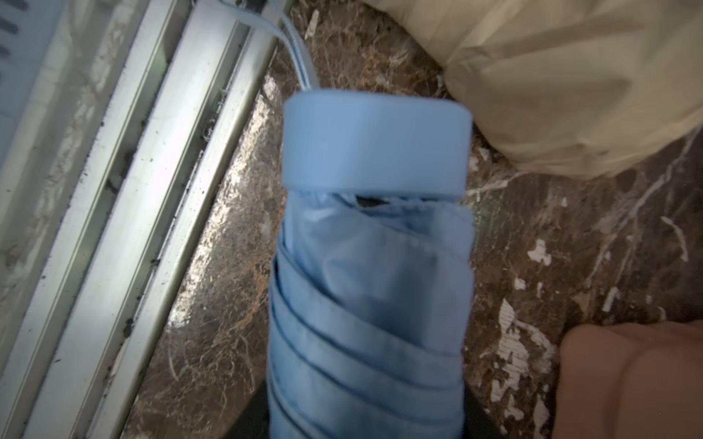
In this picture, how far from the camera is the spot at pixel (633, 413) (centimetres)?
Approx. 12.4 cm

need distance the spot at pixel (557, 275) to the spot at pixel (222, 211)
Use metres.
Approx. 0.222 m

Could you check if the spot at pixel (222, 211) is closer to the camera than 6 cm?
No

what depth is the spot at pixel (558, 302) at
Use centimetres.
Approx. 17.3 cm

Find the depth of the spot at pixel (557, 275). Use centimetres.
Approx. 17.1 cm

